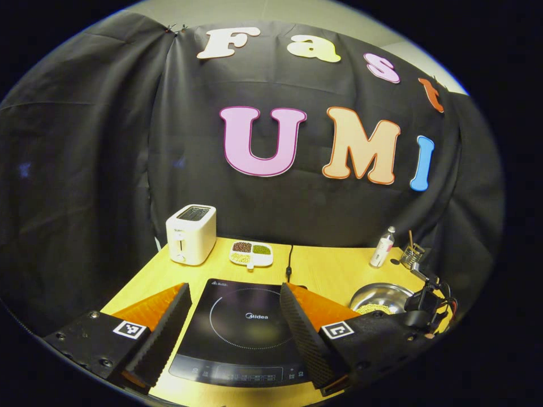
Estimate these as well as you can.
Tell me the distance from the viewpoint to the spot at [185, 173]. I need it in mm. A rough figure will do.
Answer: 660
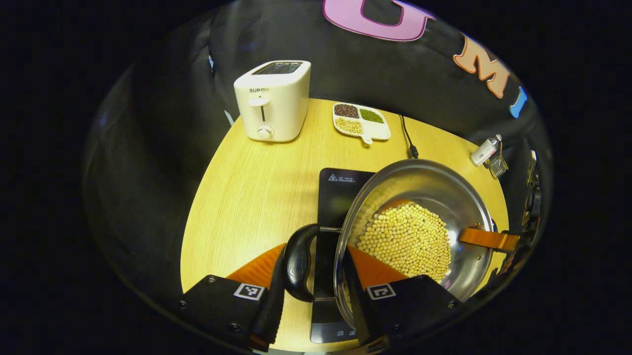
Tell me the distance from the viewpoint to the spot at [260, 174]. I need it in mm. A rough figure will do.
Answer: 285
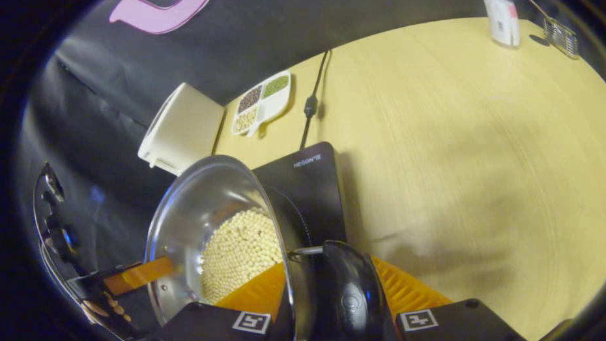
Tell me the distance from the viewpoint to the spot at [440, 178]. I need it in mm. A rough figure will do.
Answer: 186
